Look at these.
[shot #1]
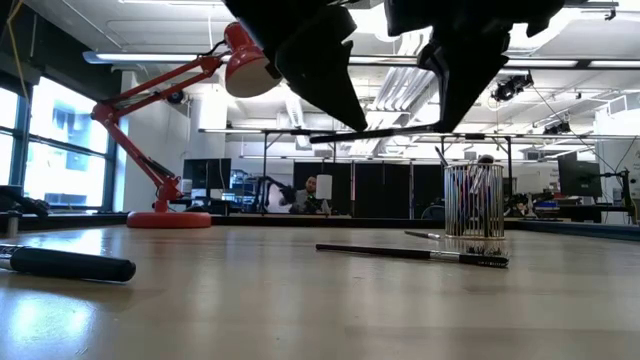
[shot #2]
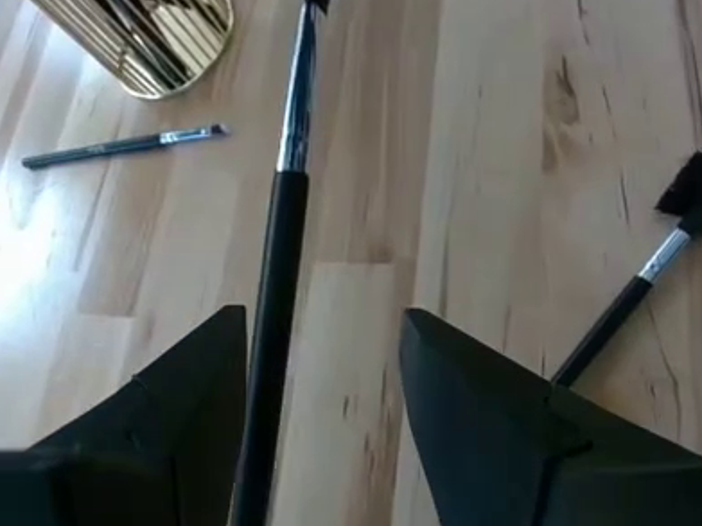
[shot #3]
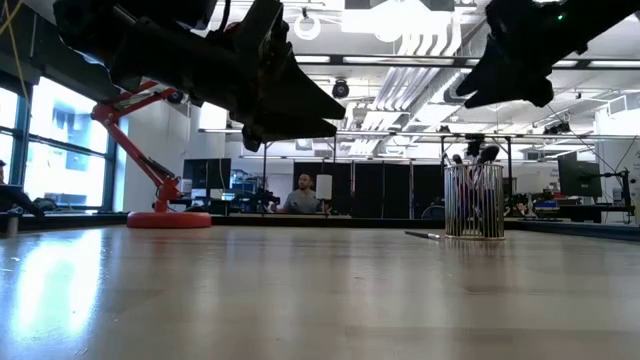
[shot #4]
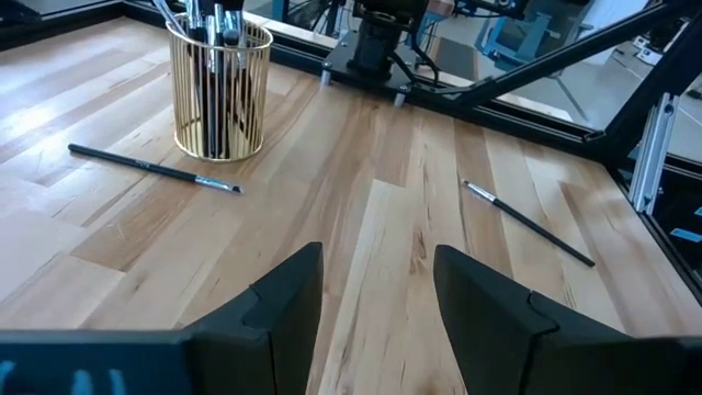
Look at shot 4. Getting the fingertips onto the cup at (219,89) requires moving 11.8 cm to the left, 4.2 cm up and 20.1 cm forward.
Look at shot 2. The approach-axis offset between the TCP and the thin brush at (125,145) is 22.2 cm.
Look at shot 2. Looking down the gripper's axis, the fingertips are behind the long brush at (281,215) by 2.1 cm.
